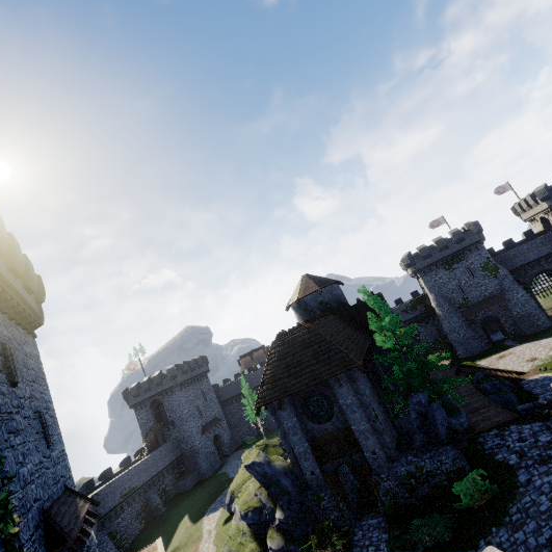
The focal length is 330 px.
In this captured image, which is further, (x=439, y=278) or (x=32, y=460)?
(x=439, y=278)

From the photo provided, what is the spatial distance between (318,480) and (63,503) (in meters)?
13.0

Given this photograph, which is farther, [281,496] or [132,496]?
[132,496]

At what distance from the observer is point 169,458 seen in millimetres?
50174

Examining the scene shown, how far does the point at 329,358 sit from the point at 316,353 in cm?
87

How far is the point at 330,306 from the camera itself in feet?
107

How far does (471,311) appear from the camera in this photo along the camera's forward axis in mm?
50594

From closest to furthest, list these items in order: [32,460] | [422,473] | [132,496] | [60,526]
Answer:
[60,526] → [32,460] → [422,473] → [132,496]

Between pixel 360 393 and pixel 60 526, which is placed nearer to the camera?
pixel 60 526

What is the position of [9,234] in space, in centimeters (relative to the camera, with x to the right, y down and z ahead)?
(-1233, -192, 1464)

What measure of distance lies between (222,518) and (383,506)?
72.4 ft

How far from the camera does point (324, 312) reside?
107ft

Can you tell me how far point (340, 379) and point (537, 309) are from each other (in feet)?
143

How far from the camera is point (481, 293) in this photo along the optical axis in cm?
5089

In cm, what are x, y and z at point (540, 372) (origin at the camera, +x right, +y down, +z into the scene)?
(2208, 806, 2965)

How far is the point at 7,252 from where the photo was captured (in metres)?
14.4

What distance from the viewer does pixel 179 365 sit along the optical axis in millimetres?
56009

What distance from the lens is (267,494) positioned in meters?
20.6

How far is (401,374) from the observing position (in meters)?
20.6

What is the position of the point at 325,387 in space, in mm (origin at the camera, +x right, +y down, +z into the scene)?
(2893, 6558, 20203)

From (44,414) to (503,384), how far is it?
29727mm

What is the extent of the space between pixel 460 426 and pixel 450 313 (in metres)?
37.5

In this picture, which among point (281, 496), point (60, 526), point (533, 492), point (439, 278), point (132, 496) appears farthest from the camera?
point (439, 278)
